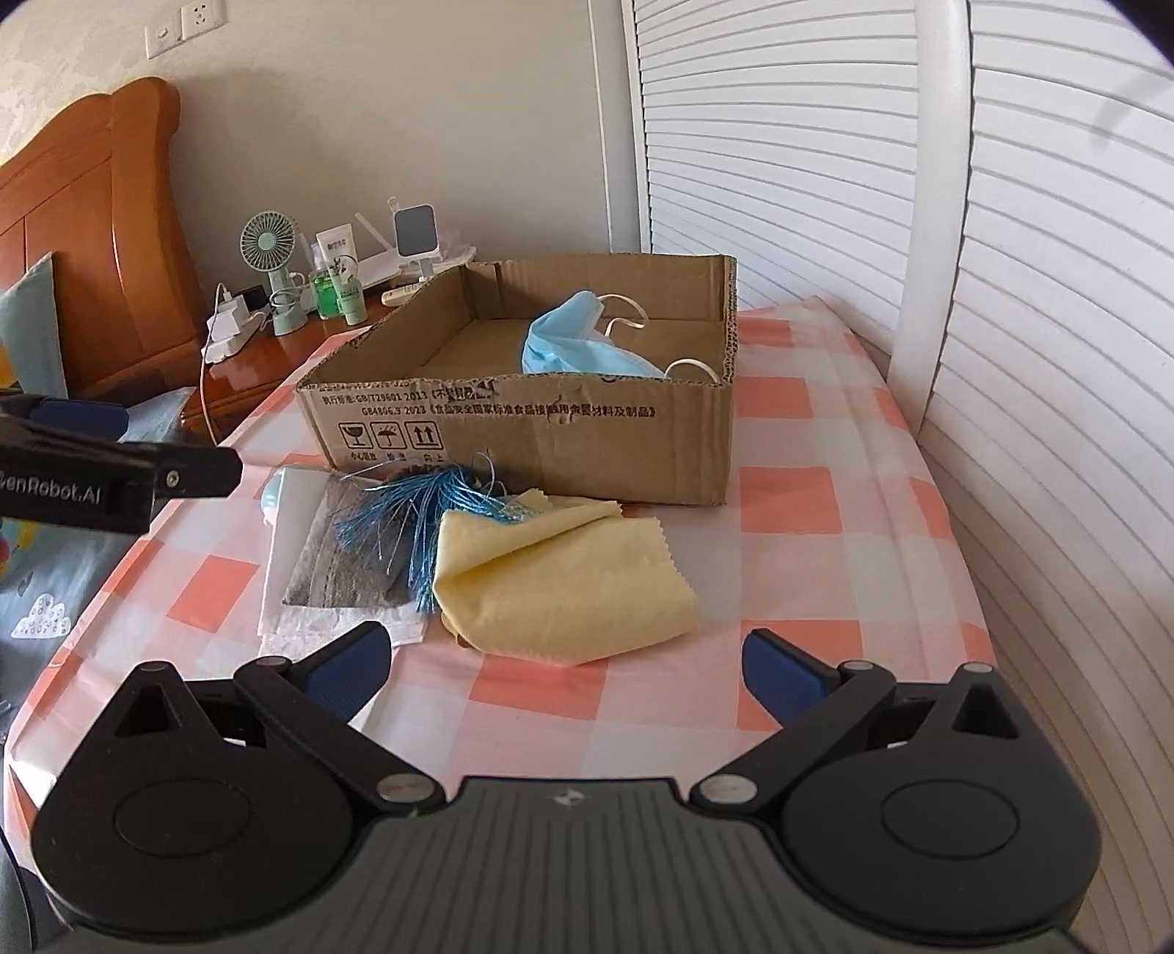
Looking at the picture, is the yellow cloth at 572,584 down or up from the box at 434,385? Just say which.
down
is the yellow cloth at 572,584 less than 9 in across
yes
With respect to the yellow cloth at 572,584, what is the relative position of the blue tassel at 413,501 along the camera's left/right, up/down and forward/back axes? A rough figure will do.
3 in to the left, 1 in up, 2 in forward
